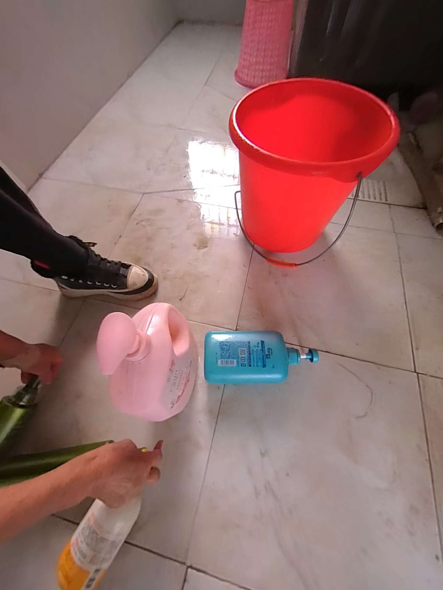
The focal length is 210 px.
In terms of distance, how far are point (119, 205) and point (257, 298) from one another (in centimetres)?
56.4

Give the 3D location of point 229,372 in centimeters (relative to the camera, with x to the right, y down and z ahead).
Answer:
(1.6, 14.9, 40.8)

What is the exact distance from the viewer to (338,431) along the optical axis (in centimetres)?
42.1

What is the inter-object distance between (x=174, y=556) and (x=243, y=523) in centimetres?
12.2

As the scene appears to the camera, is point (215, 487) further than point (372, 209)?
No

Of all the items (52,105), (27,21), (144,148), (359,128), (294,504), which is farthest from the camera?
(144,148)

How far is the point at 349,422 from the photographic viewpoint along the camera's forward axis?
42.6 centimetres

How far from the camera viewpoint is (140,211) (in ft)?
2.28

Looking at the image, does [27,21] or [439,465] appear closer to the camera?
[439,465]

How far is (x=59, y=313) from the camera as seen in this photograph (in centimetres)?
56.3

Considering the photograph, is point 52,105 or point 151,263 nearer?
point 151,263

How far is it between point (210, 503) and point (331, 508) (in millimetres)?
209

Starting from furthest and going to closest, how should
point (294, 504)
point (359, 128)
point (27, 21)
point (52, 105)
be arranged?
point (52, 105), point (27, 21), point (359, 128), point (294, 504)

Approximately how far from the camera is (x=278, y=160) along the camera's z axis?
13.87 inches

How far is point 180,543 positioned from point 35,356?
0.40 m

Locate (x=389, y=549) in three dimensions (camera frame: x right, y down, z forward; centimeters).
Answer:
(27.2, 41.4, 34.8)

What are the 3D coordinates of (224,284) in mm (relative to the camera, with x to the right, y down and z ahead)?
(8, -28, 574)

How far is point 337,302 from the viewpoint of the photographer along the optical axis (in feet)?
1.78

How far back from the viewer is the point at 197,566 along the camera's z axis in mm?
347

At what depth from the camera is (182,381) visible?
1.162ft

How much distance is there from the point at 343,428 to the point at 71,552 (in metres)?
0.48

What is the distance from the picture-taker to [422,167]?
2.575ft

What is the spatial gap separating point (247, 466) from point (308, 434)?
132mm
